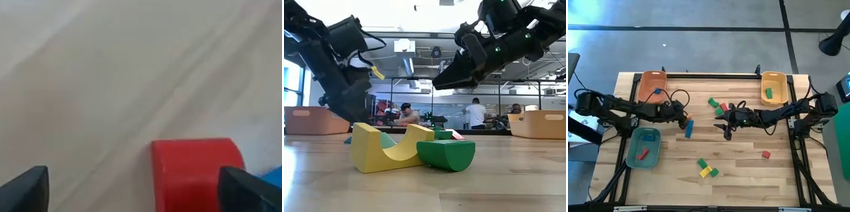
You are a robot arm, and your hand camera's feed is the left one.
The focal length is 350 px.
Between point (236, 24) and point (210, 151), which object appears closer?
point (210, 151)

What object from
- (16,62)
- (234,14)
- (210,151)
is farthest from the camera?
(234,14)

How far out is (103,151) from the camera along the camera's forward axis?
5.66 inches

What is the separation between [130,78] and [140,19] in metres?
0.030

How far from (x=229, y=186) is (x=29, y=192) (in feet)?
0.180

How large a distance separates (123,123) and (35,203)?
6.8 centimetres

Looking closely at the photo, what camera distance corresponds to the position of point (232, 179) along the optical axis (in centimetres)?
9.9

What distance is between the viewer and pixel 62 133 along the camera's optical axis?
0.473 ft

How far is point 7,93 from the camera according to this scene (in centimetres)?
14.7

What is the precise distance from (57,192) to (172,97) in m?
0.063

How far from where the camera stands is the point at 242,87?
0.528 feet

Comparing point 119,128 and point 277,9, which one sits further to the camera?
point 277,9

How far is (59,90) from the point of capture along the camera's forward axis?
150 millimetres

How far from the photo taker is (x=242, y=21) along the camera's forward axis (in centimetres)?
17.2

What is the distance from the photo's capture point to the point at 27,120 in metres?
0.144

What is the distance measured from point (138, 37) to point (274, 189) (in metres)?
0.096

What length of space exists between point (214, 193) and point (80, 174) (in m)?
0.052

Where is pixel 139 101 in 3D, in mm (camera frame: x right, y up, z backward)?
(-1, 2, -153)

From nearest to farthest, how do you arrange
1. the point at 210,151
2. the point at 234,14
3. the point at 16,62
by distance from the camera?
the point at 210,151
the point at 16,62
the point at 234,14

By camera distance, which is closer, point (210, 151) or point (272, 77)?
point (210, 151)

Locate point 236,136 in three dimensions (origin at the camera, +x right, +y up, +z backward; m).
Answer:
(0.040, -0.013, -0.153)

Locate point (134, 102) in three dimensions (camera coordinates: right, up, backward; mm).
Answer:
(-3, 1, -152)

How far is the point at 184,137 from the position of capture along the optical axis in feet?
0.492
